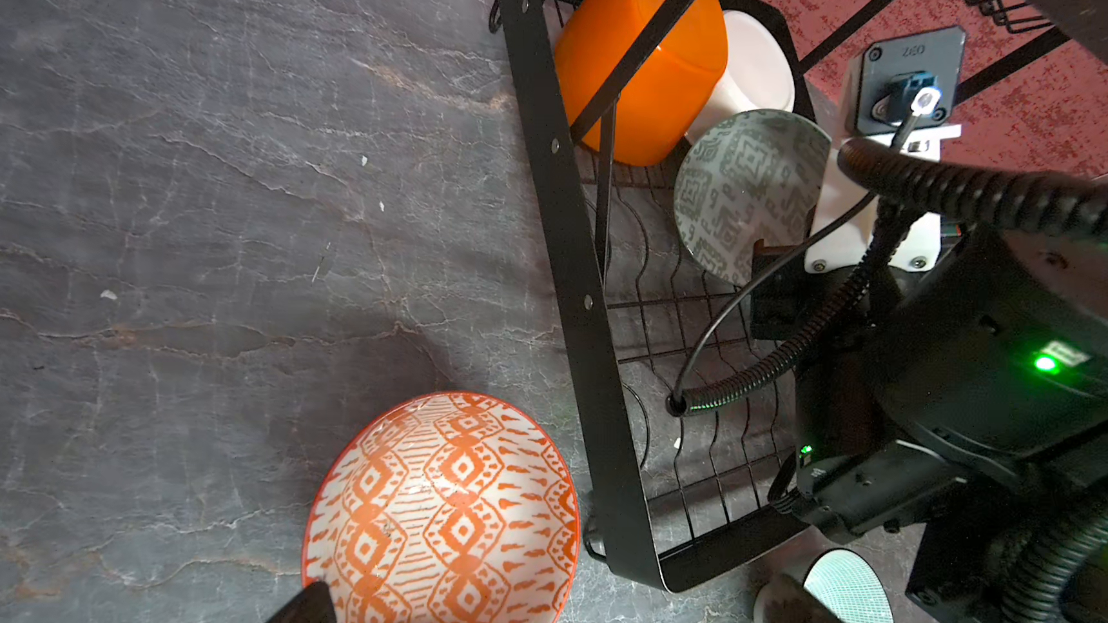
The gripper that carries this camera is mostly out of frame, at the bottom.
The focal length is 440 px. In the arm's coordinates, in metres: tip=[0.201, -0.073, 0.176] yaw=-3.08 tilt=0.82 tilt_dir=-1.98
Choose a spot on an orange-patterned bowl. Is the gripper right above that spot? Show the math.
Orange-patterned bowl: pixel (441, 545)
Going straight down, the gripper lands at: (418, 529)
Error right in the picture ≈ 0.011 m
Error up in the picture ≈ -0.009 m
Picture right, in the arm's axes = (cos(yaw), sin(yaw)) = (cos(-3.08), sin(-3.08)) = (-0.998, -0.062)
Picture up, in the arm's axes = (-sin(yaw), cos(yaw)) = (0.062, -0.998)
Move = error right × picture right + error up × picture up = 0.011 × (-0.998, -0.062) + (-0.009) × (0.062, -0.998) = (-0.012, 0.008) m
Goal = tip + move = (0.201, -0.073) + (-0.012, 0.008) = (0.189, -0.065) m
Length of the move = √((-0.012)² + 0.008²) = 0.014 m
Lined up (within 0.02 m)? 0.014 < 0.02, so yes
